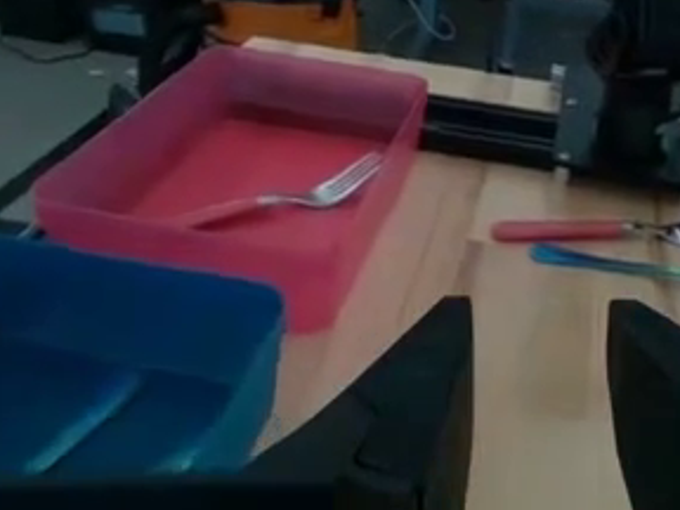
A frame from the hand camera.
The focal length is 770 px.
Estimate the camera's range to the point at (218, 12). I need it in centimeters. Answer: Around 223.3cm.
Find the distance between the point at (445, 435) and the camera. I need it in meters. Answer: Roughly 0.068m from the viewpoint.
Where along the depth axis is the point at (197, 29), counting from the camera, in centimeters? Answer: Around 231.2cm.
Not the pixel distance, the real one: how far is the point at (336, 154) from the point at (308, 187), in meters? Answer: It's about 0.053m.
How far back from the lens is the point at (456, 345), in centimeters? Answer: That's 8.7cm.
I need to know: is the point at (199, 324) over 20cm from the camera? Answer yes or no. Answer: Yes.
